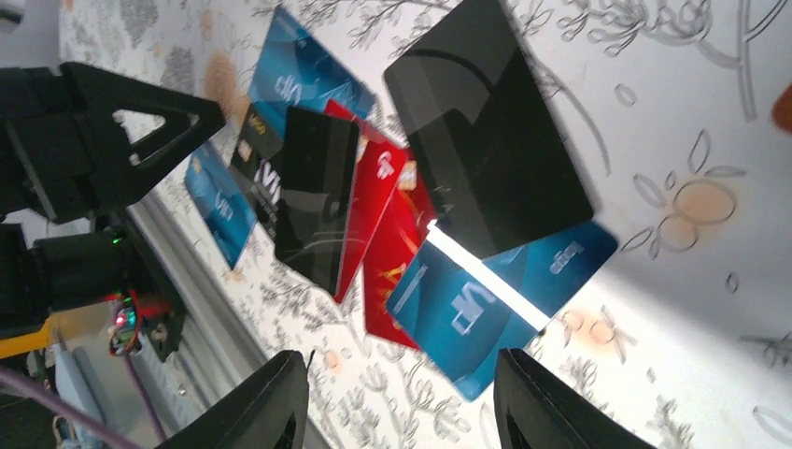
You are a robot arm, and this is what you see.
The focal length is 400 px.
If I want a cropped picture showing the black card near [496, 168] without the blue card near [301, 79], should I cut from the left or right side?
left
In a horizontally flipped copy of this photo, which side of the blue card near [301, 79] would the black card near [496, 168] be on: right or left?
left
